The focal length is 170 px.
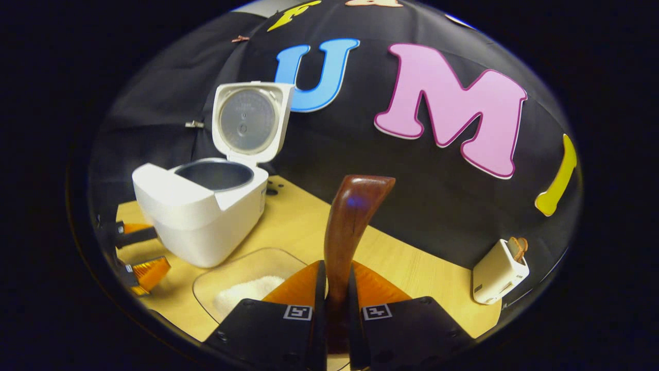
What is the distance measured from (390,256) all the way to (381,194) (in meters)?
0.410

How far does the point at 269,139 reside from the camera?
13.79 inches

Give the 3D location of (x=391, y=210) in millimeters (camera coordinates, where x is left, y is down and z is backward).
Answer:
(-173, 66, -456)

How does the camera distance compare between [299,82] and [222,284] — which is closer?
[222,284]

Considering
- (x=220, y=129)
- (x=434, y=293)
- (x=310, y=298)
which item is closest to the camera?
(x=310, y=298)

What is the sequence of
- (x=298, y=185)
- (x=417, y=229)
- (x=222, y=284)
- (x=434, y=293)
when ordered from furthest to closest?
(x=298, y=185) → (x=417, y=229) → (x=434, y=293) → (x=222, y=284)

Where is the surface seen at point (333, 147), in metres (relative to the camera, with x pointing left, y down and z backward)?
(-0.007, -0.139, -0.456)

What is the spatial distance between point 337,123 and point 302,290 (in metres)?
0.428

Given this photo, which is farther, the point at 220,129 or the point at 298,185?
the point at 298,185

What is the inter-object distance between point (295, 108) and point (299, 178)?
279 millimetres

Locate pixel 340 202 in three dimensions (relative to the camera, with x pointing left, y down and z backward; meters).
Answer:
(-0.004, 0.007, -0.080)

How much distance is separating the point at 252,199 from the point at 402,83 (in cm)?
43.6

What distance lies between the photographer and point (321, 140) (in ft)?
1.527

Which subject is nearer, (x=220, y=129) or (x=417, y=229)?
(x=220, y=129)

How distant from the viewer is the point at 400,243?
468 millimetres

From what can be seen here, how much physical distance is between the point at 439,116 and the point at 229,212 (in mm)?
456

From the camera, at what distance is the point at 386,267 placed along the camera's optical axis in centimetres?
36.5

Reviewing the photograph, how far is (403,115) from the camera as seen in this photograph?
31.4cm

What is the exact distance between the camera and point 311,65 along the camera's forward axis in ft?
1.154

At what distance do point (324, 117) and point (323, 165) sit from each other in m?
0.165

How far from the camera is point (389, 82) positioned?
0.952ft

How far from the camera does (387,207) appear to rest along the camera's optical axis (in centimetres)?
45.8

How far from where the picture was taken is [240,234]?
28.6 cm
